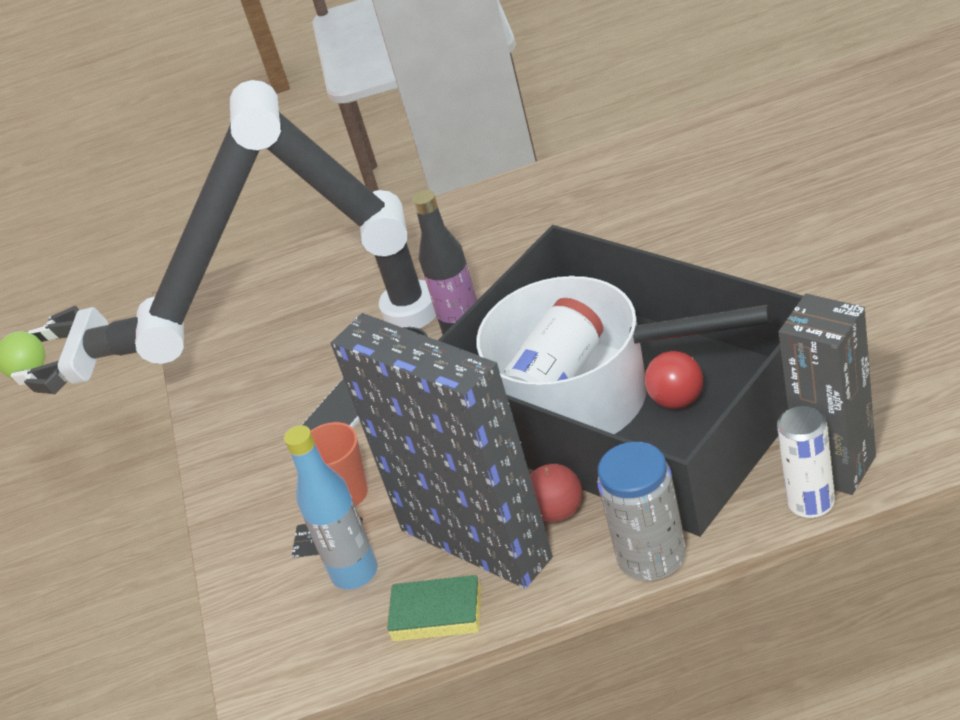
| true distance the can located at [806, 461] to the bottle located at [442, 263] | 58 cm |
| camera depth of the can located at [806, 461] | 170 cm |
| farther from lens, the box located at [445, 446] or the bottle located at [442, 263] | The bottle |
